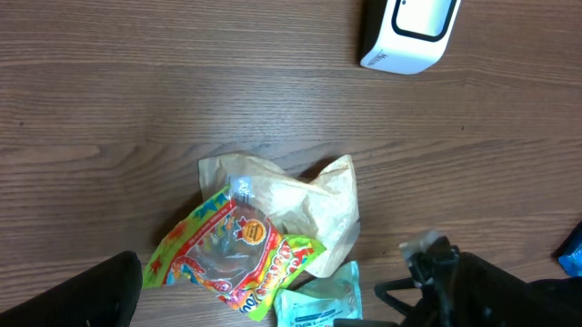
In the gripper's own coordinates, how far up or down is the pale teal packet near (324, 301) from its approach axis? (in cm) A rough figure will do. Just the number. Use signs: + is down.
+23

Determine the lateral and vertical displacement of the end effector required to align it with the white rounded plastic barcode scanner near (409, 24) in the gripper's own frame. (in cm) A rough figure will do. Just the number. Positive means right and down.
(+13, -7)

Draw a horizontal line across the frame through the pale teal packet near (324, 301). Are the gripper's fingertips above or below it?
above

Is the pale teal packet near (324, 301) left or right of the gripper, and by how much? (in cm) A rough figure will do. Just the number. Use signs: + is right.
+4

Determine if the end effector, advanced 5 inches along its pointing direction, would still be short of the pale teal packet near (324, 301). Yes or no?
yes

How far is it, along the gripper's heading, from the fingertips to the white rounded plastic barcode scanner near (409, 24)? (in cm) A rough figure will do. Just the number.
29

